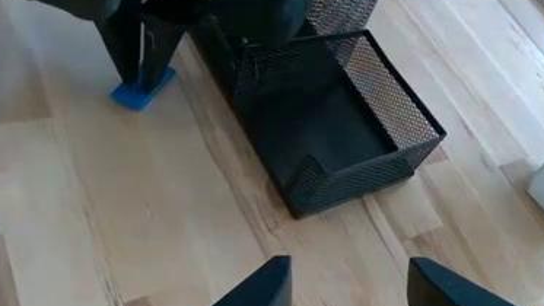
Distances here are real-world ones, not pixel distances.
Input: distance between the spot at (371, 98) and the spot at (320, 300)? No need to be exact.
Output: ~17cm
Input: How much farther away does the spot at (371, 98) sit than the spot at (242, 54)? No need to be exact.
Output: ~6cm
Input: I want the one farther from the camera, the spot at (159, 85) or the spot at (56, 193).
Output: the spot at (159, 85)
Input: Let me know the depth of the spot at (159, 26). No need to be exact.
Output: ~29cm
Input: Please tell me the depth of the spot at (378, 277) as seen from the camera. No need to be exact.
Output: ~29cm
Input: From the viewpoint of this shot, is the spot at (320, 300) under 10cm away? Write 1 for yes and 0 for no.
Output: 0
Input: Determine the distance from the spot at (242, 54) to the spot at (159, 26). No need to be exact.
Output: ~6cm
